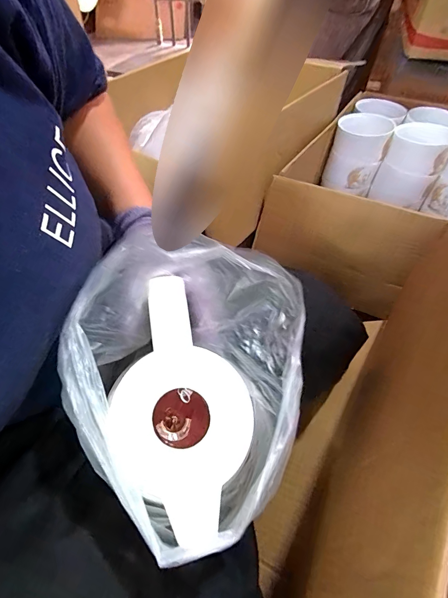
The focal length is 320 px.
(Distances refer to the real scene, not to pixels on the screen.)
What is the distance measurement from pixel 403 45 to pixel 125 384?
1.233 metres

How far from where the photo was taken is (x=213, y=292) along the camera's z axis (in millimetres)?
252

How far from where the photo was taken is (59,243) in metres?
0.202

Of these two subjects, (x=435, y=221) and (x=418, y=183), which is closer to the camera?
(x=435, y=221)

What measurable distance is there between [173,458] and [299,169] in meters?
0.809

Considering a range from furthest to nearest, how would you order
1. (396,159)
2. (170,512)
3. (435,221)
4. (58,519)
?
1. (396,159)
2. (435,221)
3. (58,519)
4. (170,512)

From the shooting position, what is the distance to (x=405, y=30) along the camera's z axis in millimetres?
960

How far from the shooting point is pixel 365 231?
664 mm

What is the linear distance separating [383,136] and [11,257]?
3.081 feet

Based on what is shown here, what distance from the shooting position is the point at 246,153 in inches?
28.65

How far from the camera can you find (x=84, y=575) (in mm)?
198

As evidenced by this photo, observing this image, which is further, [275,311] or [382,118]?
[382,118]

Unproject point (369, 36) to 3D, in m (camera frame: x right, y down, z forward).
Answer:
(0.432, -0.795, 1.016)

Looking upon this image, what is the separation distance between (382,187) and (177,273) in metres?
0.891

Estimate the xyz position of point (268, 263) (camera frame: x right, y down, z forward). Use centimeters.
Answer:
(3.0, -2.5, 23.8)

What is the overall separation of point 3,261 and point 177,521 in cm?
18.0

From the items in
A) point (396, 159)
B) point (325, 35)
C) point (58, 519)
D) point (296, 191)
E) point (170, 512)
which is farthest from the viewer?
point (325, 35)

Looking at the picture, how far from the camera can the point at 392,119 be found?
91.1 centimetres

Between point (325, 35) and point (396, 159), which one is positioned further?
point (325, 35)

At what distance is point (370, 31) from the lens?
102.3cm

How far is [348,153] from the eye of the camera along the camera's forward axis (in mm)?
899

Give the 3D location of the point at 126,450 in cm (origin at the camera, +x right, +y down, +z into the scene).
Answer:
(-6.6, 9.9, 20.8)

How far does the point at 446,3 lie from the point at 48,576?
129.8 cm
